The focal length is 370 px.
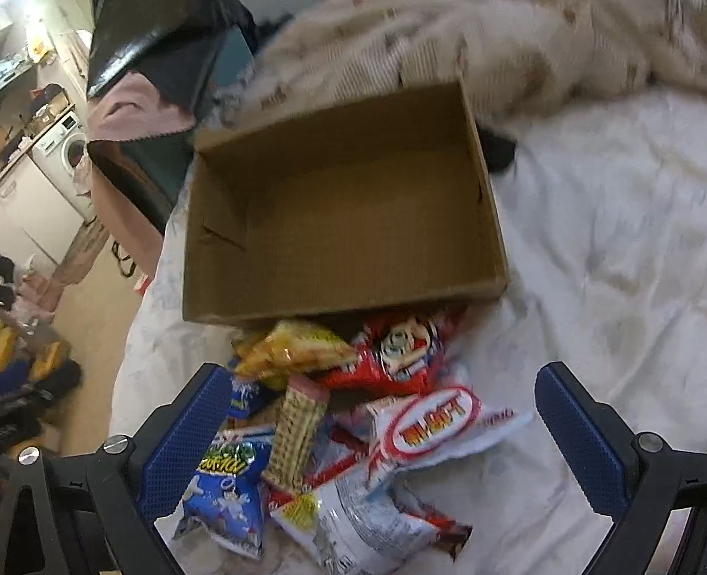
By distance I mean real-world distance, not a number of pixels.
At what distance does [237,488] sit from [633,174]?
0.499 m

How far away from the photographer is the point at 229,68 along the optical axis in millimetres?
993

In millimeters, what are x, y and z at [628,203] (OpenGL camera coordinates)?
(283, 83, -296)

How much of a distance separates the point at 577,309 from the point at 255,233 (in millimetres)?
357

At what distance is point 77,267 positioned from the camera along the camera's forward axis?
6.397ft

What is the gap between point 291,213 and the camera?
0.418 metres

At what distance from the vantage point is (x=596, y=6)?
360mm

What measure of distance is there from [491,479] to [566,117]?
1.528ft

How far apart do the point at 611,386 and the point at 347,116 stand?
0.328 meters

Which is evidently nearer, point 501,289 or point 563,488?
point 563,488

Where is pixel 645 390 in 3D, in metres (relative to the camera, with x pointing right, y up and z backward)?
(0.218, -0.084, -0.205)

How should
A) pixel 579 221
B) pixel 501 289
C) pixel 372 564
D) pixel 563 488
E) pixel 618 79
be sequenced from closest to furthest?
pixel 372 564
pixel 563 488
pixel 501 289
pixel 579 221
pixel 618 79

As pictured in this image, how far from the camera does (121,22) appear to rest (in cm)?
67.1

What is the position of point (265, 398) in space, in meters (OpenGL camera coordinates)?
(-0.078, -0.097, -0.306)

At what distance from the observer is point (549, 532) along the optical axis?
0.600 ft

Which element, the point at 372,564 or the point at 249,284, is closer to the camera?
the point at 372,564

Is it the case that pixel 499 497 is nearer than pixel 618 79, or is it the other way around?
pixel 499 497

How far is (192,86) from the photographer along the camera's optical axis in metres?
0.608

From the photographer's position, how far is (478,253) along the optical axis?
33.3 cm

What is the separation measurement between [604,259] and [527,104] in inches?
11.36

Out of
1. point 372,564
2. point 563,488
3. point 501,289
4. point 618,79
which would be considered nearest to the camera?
point 372,564

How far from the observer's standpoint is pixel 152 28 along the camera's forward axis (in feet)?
2.121

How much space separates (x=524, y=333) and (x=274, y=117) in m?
0.647
